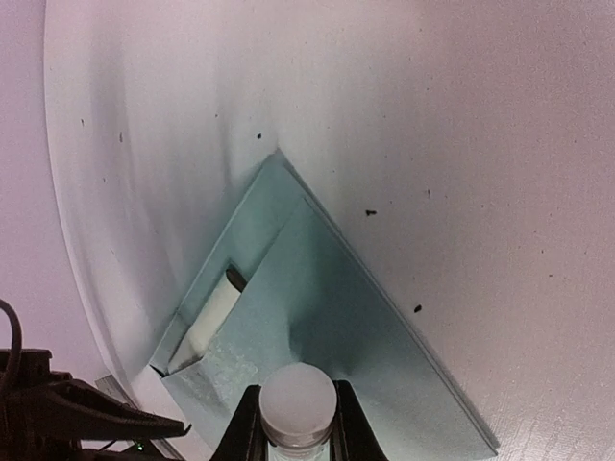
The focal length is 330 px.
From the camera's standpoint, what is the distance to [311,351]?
0.357 feet

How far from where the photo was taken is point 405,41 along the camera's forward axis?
0.063 m

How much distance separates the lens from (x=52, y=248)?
1.459 ft

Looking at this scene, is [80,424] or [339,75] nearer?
[339,75]

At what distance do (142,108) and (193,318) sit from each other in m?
0.113

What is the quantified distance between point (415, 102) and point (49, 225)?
0.579m

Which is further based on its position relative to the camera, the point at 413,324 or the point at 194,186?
the point at 194,186

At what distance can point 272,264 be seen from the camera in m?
0.110

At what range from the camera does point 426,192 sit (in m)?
0.070

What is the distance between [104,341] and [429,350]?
1.634ft

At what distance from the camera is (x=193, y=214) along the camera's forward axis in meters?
0.136

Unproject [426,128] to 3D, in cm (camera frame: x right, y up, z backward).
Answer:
(2.7, 2.2, -6.6)

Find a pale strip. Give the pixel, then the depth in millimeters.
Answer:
(213, 312), 147 millimeters

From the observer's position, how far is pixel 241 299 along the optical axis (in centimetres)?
12.8

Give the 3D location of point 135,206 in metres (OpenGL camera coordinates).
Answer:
(-0.099, 0.015, -0.181)

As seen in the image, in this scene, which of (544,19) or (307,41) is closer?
(544,19)

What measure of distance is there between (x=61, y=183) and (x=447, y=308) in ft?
1.587

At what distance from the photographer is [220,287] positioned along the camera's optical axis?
0.136 metres
